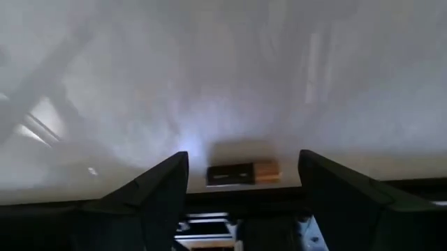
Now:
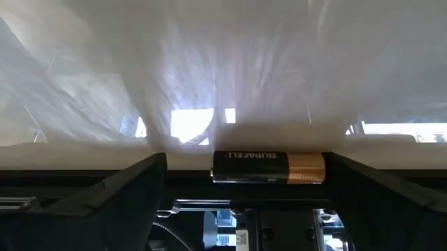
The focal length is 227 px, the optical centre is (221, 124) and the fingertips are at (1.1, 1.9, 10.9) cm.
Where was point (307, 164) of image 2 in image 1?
[267, 169]
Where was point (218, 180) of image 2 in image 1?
[211, 185]
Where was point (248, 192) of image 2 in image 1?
[237, 203]
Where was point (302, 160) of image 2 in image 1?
[263, 167]
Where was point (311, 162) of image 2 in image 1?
[270, 167]
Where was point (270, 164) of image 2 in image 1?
[243, 171]
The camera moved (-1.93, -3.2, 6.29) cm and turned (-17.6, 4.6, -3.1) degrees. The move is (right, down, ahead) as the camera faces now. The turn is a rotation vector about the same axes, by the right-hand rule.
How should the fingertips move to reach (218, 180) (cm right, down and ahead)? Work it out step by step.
In image 1: (211, 185)
Lens distortion: small
With the camera's turn undone = (211, 185) rotated by (17.6, -4.6, 3.1) degrees = (192, 113)
Shift in y = 113 − 180 = -67 px
Pixels from centre = 113 − 124 = -11 px
Depth = (focal length × move down − pixels from centre × move ahead) ÷ shift = (227 × (-3.2) − (-11) × 6.29) ÷ (-67) = (-726.4 − (-69.19)) ÷ (-67) = -657.21 ÷ (-67) = 9.8 cm
Right of the camera = (x − centre x) × depth ÷ focal length = (218 − 221) × 9.8 ÷ 227 = -0.1 cm
Down from the camera = (y − centre y) × depth ÷ focal length = (180 − 124) × 9.8 ÷ 227 = 2.4 cm
Offset = (right, down, depth) − fingertips = (-0.1, 2.4, 9.8) − (1.1, 1.9, 10.9) = (-1.2, 0.5, -1.1) cm
Between the fingers? yes
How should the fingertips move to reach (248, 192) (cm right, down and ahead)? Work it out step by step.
In image 1: (237, 203)
Lens distortion: small
With the camera's turn undone = (237, 203) rotated by (17.6, -4.6, 3.1) degrees = (216, 130)
Shift in y = 130 − 192 = -62 px
Pixels from centre = 130 − 124 = 6 px
Depth = (focal length × move down − pixels from centre × move ahead) ÷ shift = (227 × (-3.2) − 6 × 6.29) ÷ (-62) = (-726.4 − 37.74) ÷ (-62) = -764.14 ÷ (-62) = 12.3 cm
Right of the camera = (x − centre x) × depth ÷ focal length = (248 − 221) × 12.3 ÷ 227 = 1.5 cm
Down from the camera = (y − centre y) × depth ÷ focal length = (192 − 124) × 12.3 ÷ 227 = 3.7 cm
Offset = (right, down, depth) − fingertips = (1.5, 3.7, 12.3) − (1.1, 1.9, 10.9) = (0.4, 1.8, 1.4) cm
Between the fingers? no
